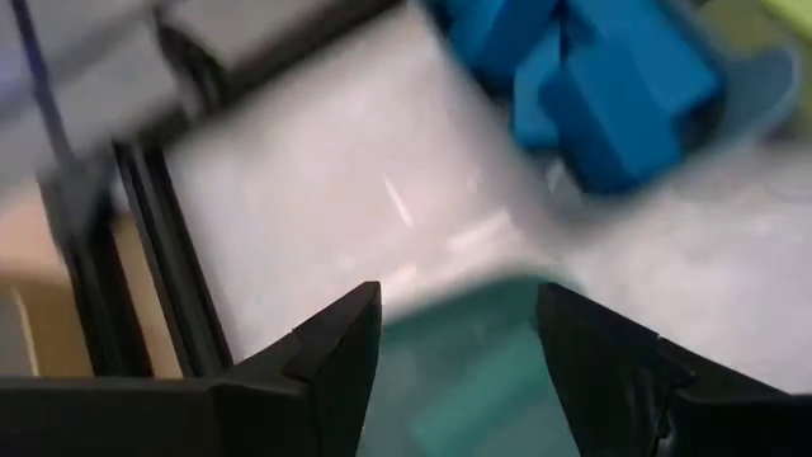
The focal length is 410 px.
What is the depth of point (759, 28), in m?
0.20
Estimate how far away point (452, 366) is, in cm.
21.8
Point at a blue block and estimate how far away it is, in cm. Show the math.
Location: (618, 137)
Endpoints: (568, 61), (645, 182)
Apparent span = √((645 − 568)² + (182 − 61)²) = 143 px
Physical span ≈ 6.4 cm
Distance from the camera = focal length × physical span ÷ apparent span = 410 × 6.4 ÷ 143 = 18.3 cm
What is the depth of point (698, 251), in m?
0.20
